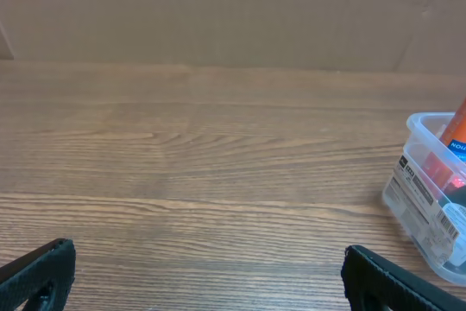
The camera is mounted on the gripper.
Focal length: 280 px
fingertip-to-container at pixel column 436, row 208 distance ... 9.4 inches
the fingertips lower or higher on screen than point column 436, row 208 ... lower
